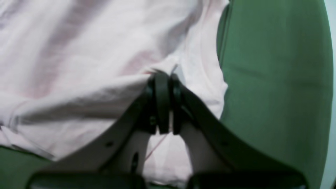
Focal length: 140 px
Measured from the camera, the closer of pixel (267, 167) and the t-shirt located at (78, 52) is pixel (267, 167).
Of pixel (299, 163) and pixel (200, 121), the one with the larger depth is pixel (299, 163).
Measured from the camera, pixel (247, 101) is 0.201 m away.
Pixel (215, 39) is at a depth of 0.207 m.
